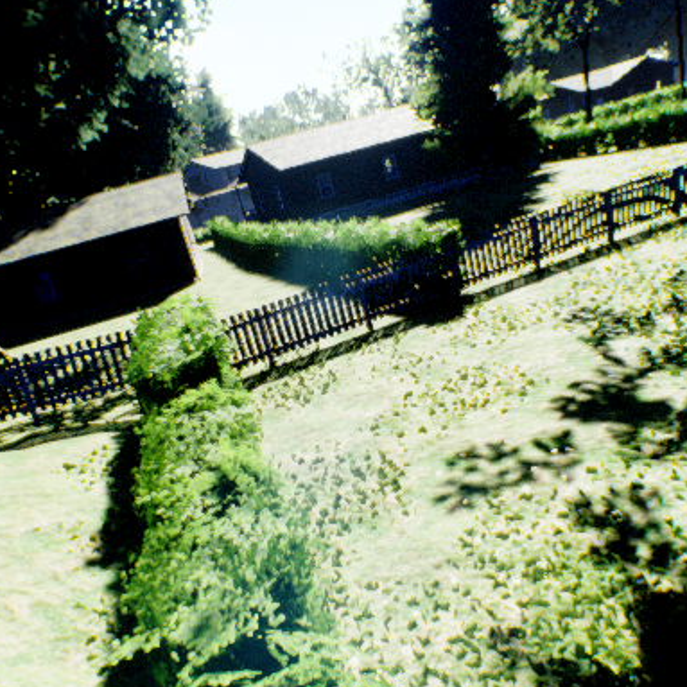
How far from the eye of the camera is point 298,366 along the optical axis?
12.3 m

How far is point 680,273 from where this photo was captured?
1195cm

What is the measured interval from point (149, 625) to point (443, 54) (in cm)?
4027

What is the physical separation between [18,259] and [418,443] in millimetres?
25980

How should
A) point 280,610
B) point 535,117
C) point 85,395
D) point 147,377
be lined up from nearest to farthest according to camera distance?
point 280,610, point 147,377, point 85,395, point 535,117

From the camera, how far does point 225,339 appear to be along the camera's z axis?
26.2 feet

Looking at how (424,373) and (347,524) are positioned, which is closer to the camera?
(347,524)

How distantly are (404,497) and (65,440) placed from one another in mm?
6961

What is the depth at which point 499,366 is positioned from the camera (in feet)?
32.1

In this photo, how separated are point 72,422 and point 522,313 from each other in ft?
32.3

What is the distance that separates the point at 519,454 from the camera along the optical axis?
7.13 m

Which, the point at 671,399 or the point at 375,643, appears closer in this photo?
the point at 375,643

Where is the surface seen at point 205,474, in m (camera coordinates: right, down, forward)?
(-1.20, 1.13, 4.88)

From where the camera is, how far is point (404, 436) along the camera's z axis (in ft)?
27.2

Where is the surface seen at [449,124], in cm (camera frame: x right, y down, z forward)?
(694, -1447, 3864)

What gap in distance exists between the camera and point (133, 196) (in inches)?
1248

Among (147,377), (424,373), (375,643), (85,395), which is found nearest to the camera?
(375,643)

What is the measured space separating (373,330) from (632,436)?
7.43 metres

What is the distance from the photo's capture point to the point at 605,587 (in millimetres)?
4867

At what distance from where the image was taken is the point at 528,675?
14.0 ft

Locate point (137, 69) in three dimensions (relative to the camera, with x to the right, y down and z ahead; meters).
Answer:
(-9.34, -12.34, 25.71)

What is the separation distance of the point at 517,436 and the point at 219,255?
36.6 m

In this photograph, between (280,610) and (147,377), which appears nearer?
(280,610)
